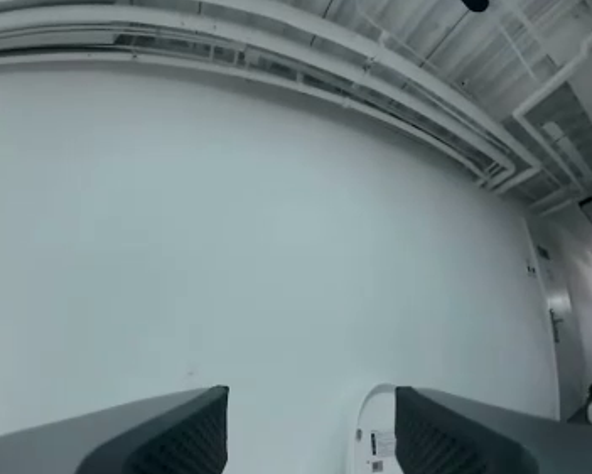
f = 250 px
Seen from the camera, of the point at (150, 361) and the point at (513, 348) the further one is the point at (513, 348).
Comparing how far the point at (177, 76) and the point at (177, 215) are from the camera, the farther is the point at (177, 76).
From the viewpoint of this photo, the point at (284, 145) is 1.32 meters away.
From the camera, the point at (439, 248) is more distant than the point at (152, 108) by 0.26 meters.
